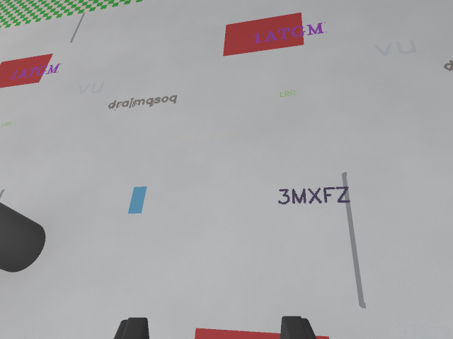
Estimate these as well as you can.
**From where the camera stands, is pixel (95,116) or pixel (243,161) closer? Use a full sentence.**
Between pixel (95,116) and pixel (243,161), the one that comes first in depth is pixel (243,161).

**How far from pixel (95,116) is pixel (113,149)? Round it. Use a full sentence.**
distance from pixel (113,149) to pixel (95,116) is roughly 4 cm

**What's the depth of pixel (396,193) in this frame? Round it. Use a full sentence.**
In camera coordinates, pixel (396,193) has a depth of 17 cm.

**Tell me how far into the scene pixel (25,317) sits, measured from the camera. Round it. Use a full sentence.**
Pixel (25,317) lies at roughly 18 cm from the camera.

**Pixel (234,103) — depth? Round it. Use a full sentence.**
Judging by eye, pixel (234,103) is 23 cm from the camera.

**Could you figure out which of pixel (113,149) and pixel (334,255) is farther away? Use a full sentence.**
Out of pixel (113,149) and pixel (334,255), the one further from the camera is pixel (113,149).

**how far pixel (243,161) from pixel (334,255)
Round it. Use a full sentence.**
distance from pixel (243,161) to pixel (334,255) is roughly 7 cm

